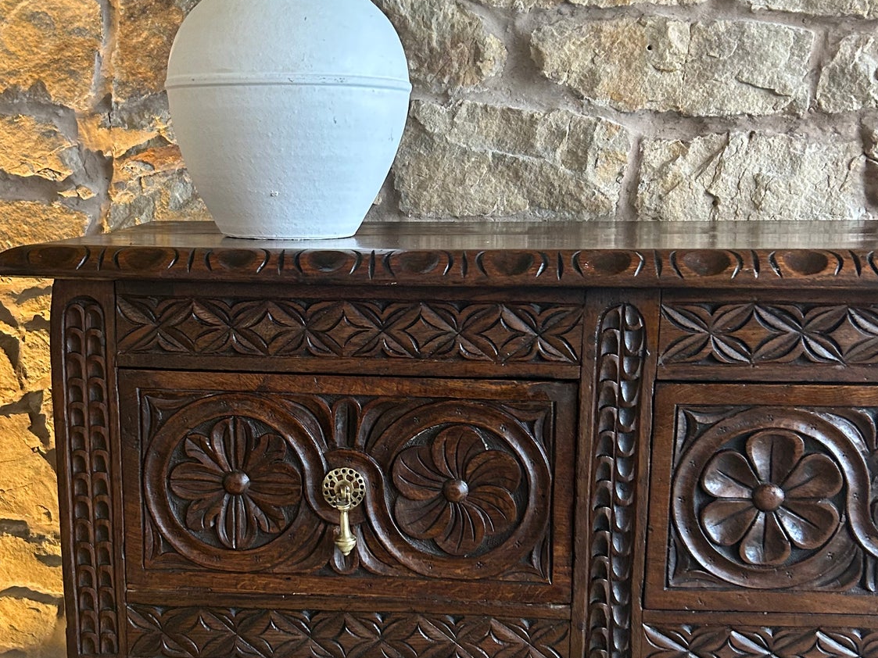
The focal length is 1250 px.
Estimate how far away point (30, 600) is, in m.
1.831
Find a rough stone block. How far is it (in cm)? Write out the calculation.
Position in the image: (680, 65)
Edges: (532, 52), (807, 73)
Span in pixels = sqrt((807 - 532)^2 + (73 - 52)^2) = 276 px
True span: about 35.3 cm
Depth = focal length * true span / span in pixels = 1250 * 35.3 / 276 = 159.9 cm
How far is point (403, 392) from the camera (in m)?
1.191
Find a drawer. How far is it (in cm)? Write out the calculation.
Position in the image: (404, 456)
Edges: (124, 479), (567, 497)
Span in pixels = sqrt((567 - 124)^2 + (497 - 479)^2) = 443 px
True span: about 42.8 cm
Depth = focal length * true span / span in pixels = 1250 * 42.8 / 443 = 120.8 cm
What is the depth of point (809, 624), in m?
1.196
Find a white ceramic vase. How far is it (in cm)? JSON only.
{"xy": [287, 91], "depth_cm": 124.6}
